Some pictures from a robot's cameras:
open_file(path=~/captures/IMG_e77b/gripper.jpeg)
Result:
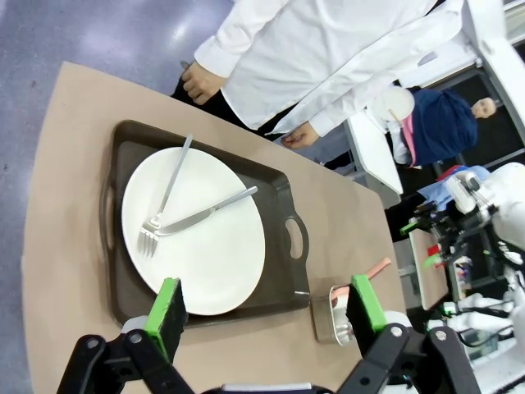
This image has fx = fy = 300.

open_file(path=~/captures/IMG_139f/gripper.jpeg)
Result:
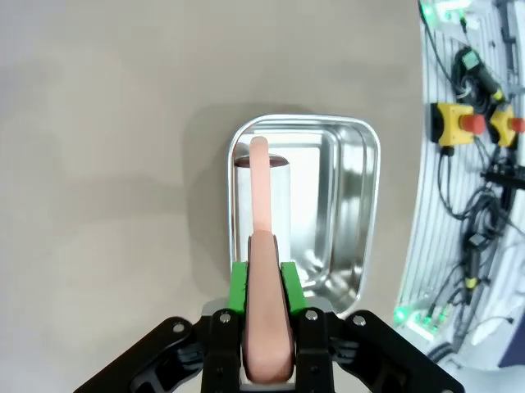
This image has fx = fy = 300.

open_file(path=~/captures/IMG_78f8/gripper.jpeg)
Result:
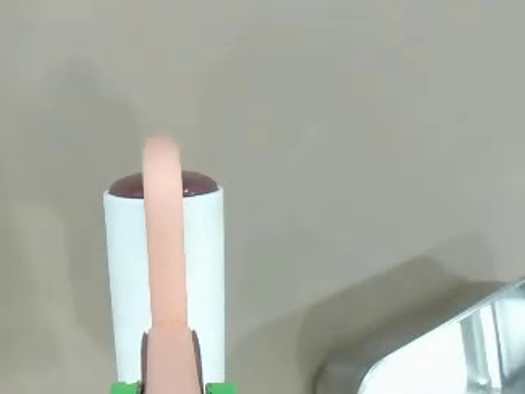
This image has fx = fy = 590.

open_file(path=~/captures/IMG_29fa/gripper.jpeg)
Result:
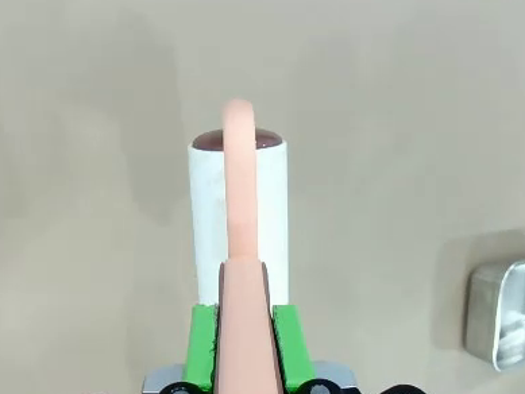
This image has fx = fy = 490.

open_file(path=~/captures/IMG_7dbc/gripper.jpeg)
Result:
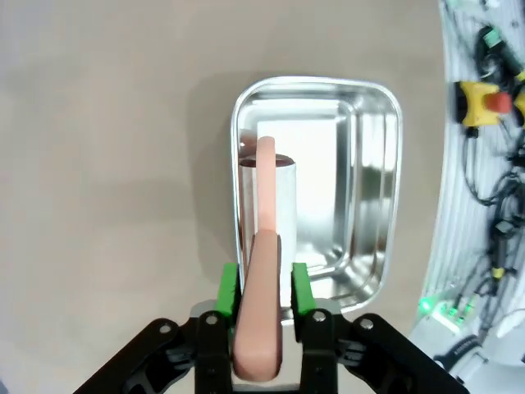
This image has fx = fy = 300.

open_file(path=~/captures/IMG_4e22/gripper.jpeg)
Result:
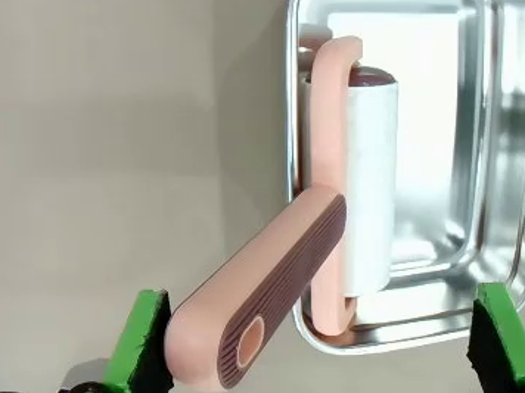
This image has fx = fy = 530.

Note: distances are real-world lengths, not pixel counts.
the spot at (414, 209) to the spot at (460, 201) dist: 1.1 inches
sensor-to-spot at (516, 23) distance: 9.2 inches
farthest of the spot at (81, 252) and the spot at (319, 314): the spot at (81, 252)
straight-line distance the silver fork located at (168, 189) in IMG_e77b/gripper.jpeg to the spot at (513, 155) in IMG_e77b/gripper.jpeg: 174.0 inches
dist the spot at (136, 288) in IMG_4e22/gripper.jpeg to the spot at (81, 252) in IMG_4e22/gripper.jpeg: 1.4 inches
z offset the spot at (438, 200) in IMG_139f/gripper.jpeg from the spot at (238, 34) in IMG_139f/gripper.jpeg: 12.9 inches
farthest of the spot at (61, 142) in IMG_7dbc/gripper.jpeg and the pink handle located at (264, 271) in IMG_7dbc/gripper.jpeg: the spot at (61, 142) in IMG_7dbc/gripper.jpeg
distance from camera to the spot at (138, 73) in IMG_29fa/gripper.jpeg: 13.9 inches
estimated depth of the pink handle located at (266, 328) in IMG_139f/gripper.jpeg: 4.0 inches
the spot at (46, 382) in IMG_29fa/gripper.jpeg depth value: 12.9 inches
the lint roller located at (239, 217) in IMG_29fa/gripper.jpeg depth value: 6.2 inches
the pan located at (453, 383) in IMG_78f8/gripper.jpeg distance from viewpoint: 16.2 inches
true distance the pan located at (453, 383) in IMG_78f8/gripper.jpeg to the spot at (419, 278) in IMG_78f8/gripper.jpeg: 3.5 inches
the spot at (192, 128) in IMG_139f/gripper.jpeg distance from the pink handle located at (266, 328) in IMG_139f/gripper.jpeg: 7.3 inches
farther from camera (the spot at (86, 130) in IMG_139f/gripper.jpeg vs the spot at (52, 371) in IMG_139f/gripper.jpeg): the spot at (52, 371) in IMG_139f/gripper.jpeg
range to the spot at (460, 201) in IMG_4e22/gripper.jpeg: 11.4 inches
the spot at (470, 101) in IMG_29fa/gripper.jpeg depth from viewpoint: 20.5 inches
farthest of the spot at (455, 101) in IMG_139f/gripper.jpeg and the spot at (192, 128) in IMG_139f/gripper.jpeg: the spot at (455, 101) in IMG_139f/gripper.jpeg
